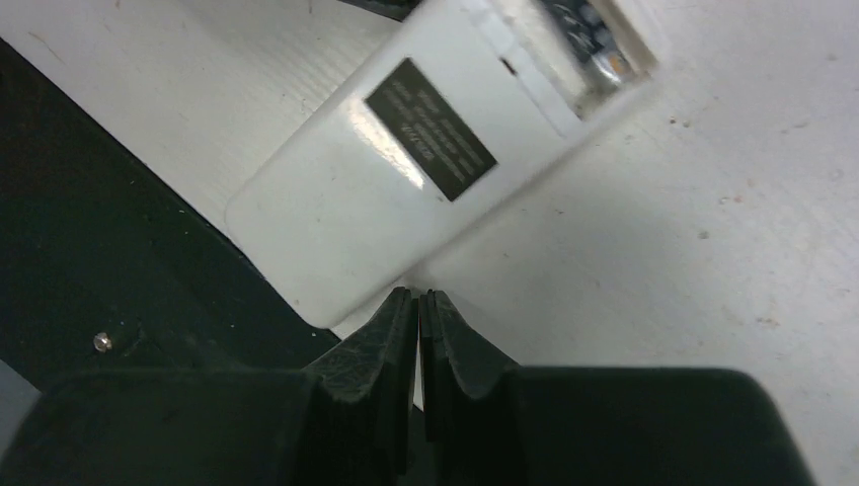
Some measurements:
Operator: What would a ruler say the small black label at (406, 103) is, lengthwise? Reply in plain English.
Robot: 1.4 inches.
